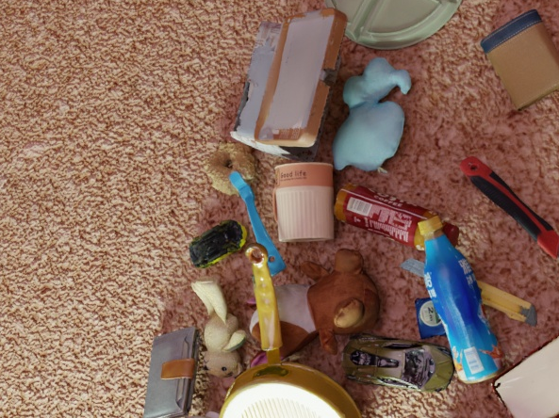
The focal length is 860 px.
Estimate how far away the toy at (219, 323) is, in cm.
124.5
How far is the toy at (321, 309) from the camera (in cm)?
119.1
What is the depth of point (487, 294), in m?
1.163
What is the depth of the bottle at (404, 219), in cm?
119.3
